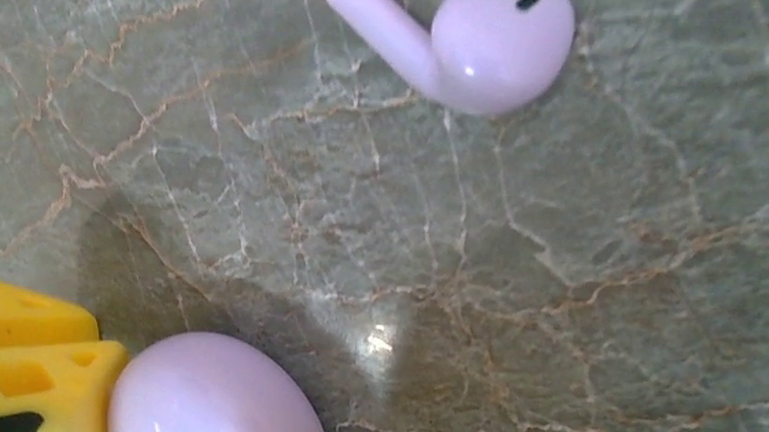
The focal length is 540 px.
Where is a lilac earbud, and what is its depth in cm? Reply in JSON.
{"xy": [503, 28], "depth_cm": 5.9}
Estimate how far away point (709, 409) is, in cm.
7.1
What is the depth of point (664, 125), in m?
0.06
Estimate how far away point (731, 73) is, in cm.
5.9
